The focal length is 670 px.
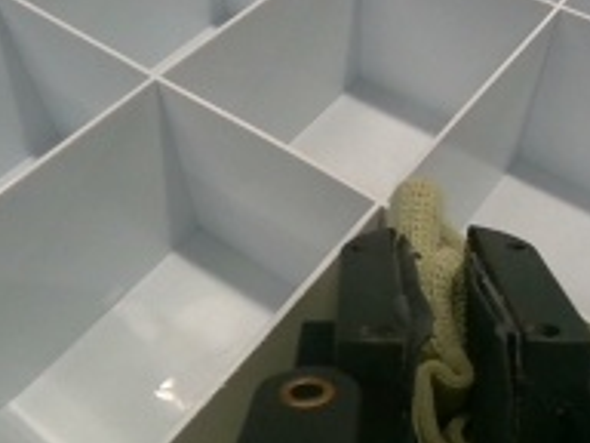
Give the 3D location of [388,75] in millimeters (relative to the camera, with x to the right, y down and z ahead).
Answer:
(31, -47, 217)

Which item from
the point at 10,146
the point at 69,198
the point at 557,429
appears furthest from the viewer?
the point at 10,146

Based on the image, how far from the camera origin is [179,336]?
17.5cm

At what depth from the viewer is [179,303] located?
0.18 metres

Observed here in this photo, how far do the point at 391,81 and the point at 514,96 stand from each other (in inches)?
2.31

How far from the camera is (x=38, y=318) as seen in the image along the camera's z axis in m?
0.16

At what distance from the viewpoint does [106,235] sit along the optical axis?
166 mm

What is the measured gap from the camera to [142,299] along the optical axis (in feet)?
0.60

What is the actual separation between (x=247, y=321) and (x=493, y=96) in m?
0.08

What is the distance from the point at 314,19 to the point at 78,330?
0.345 ft

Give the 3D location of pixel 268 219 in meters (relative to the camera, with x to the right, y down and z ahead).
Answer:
(-0.006, 0.000, 0.163)

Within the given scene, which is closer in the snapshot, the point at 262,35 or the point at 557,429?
the point at 557,429

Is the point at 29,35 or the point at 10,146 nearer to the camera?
the point at 29,35

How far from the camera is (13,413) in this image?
6.61 inches

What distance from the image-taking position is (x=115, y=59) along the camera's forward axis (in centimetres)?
16.1

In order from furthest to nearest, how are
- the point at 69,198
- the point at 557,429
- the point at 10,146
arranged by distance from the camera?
the point at 10,146
the point at 69,198
the point at 557,429

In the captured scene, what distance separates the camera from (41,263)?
0.15 m

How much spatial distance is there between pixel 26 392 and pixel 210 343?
0.150 feet

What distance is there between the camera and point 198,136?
158mm

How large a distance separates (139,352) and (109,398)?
1.3 centimetres

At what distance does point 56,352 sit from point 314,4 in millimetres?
114

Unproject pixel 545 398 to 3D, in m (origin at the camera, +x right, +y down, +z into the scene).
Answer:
(0.027, 0.019, 0.070)

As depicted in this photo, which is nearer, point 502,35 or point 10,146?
point 502,35
